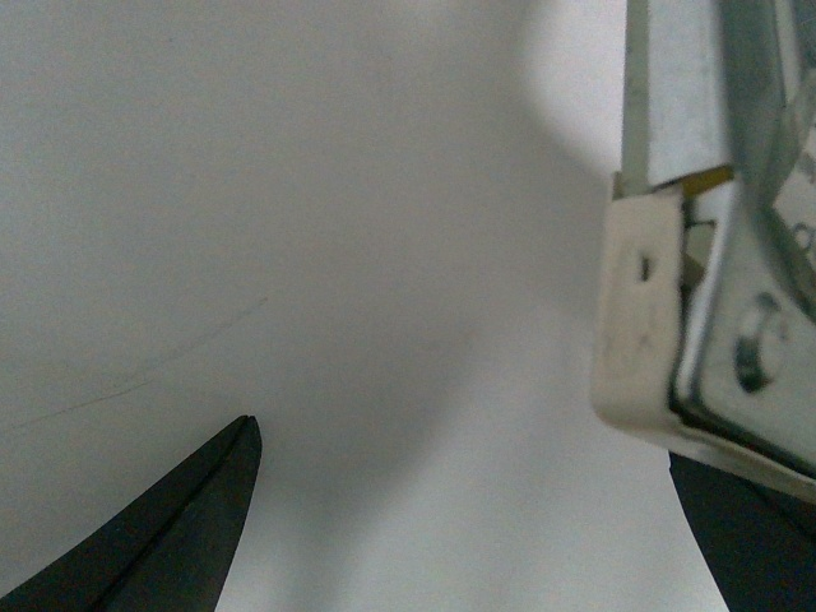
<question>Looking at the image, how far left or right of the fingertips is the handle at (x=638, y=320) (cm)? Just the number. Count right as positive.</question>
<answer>+1.7</answer>
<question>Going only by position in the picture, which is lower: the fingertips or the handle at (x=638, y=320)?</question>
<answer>the fingertips</answer>
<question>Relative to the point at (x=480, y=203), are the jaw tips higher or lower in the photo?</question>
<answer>lower</answer>
